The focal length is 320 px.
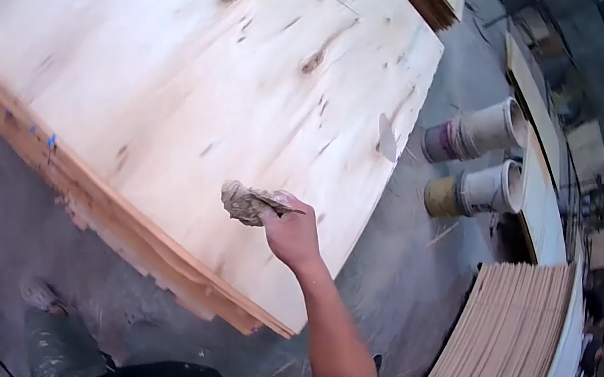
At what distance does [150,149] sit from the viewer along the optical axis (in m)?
0.57

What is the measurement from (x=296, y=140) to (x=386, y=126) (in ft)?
1.04

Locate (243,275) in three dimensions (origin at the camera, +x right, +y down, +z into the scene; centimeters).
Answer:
(-11.9, 18.4, 64.7)

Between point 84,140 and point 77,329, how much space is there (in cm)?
49.6

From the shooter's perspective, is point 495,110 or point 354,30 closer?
point 354,30

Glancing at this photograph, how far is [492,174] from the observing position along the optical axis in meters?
1.63

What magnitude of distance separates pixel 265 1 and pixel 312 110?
0.33 metres

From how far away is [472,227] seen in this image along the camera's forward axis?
7.663 ft

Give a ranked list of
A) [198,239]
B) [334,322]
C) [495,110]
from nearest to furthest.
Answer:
[334,322], [198,239], [495,110]

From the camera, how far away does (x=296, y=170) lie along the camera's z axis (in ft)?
2.42

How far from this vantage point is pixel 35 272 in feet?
2.97

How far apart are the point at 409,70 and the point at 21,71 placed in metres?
1.12

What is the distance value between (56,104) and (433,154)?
218.7 centimetres

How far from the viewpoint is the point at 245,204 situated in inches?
19.32

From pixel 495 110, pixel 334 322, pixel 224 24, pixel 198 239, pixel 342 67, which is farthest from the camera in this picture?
pixel 495 110

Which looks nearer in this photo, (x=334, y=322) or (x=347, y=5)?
(x=334, y=322)

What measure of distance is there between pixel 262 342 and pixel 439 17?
1965 millimetres

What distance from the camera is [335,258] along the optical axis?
775mm

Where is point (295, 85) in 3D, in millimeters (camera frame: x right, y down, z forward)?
(-9, -253, 766)

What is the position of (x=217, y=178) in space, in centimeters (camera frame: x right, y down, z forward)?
(-17.3, -2.2, 64.5)

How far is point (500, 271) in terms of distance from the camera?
2.06 meters

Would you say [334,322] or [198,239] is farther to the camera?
[198,239]

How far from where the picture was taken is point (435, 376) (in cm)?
181.1
